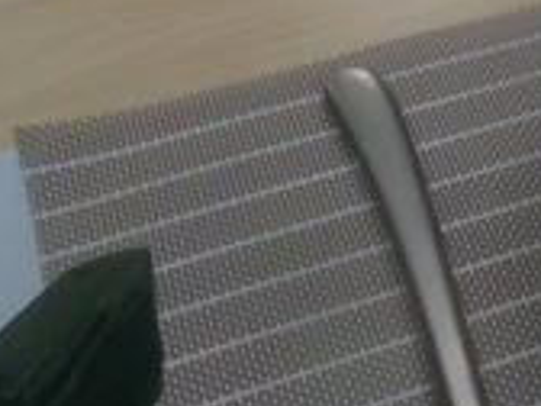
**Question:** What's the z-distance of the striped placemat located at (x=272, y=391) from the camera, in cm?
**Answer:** 16.5 cm

